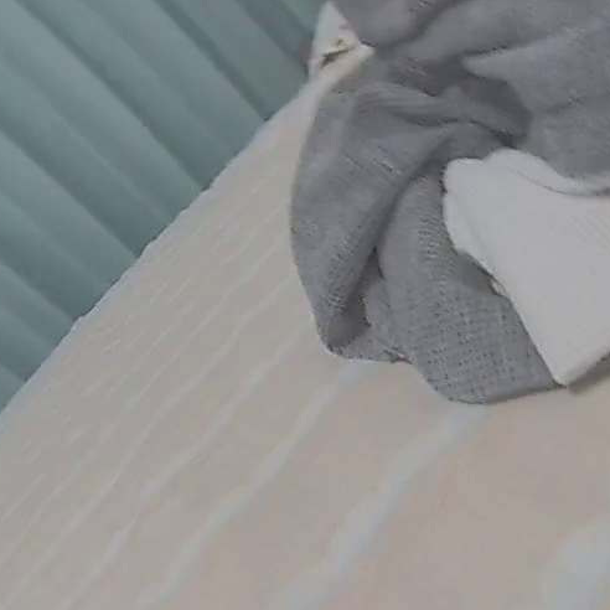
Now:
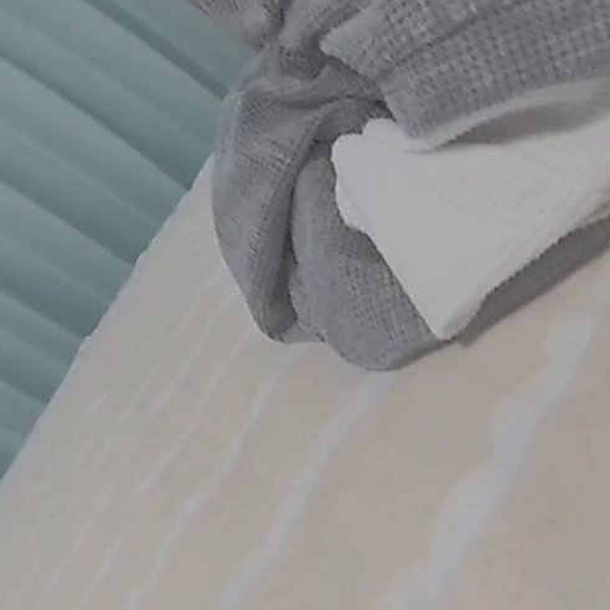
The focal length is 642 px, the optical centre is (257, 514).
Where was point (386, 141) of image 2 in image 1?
[525, 175]
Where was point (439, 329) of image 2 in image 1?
[560, 373]
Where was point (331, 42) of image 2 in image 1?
[494, 64]
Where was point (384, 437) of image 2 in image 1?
[480, 472]
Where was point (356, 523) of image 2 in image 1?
[447, 558]
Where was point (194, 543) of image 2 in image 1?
[230, 550]
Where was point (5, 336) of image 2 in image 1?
out of view
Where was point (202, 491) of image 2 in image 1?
[239, 496]
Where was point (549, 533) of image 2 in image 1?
out of view
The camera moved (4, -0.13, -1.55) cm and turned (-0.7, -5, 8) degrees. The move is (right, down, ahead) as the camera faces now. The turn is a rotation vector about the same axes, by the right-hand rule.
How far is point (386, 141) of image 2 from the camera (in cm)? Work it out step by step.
In image 1: (525, 175)
Lens distortion: too large to triangulate
Depth by eye ≈ 17.4 cm
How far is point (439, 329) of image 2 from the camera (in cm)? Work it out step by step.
In image 1: (560, 373)
Lens distortion: too large to triangulate
Depth by eye ≈ 17.0 cm
